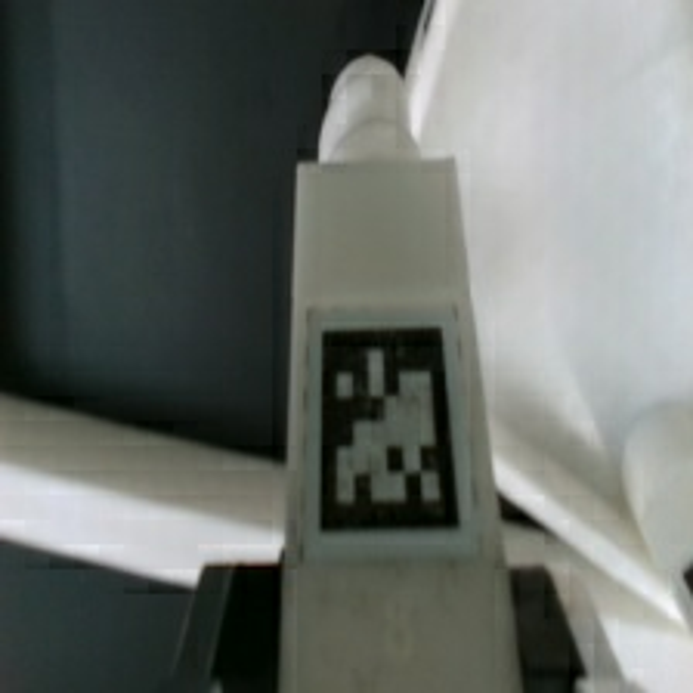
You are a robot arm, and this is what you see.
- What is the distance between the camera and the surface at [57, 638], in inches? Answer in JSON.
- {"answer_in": 9.9}
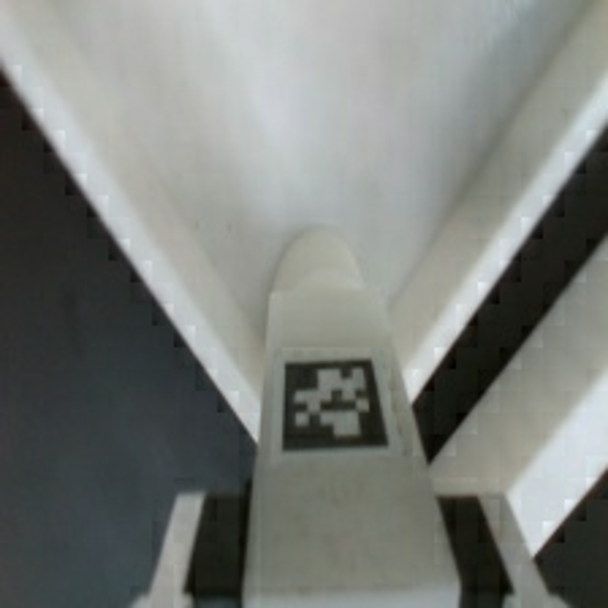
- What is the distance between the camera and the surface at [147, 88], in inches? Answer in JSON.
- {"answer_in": 5.2}
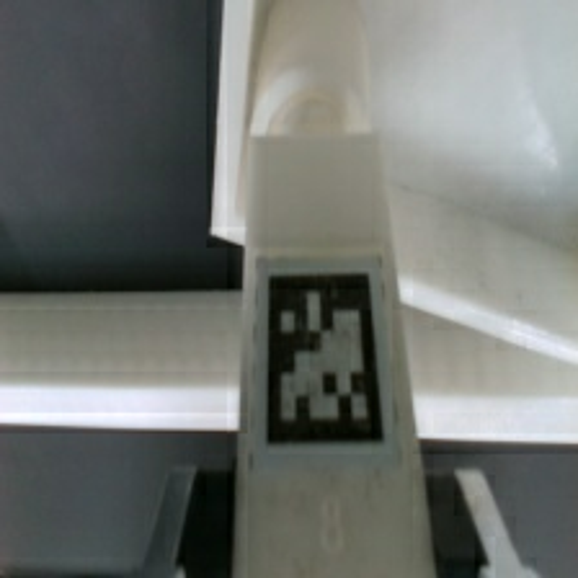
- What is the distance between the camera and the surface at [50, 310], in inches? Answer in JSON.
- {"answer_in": 7.5}
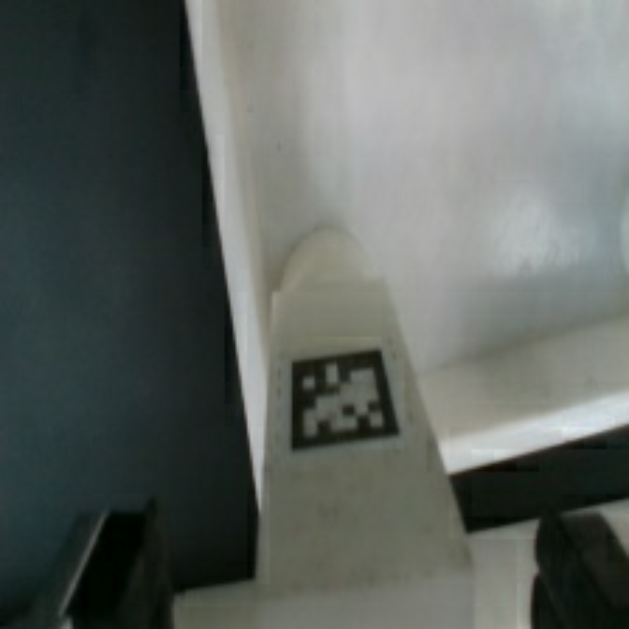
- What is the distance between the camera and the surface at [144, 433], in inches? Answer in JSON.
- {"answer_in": 6.2}
